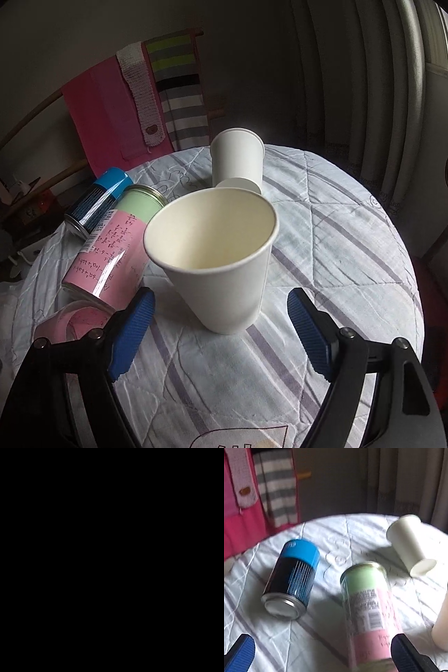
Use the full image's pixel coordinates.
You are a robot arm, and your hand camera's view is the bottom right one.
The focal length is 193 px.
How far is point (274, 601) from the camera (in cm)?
24.3
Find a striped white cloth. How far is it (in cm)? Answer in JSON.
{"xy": [275, 628], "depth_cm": 26.7}
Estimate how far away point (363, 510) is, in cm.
158.4
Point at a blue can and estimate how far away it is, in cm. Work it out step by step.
Location: (292, 579)
Opposite edges: (271, 572), (313, 583)
Size in the image = √((313 − 271)² + (583 − 572)²) = 43 px
Physical size ≈ 6.1 cm
Distance from the camera = focal length × physical size / size in the image = 193 × 6.1 / 43 = 27.4 cm
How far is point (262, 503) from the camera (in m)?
0.93
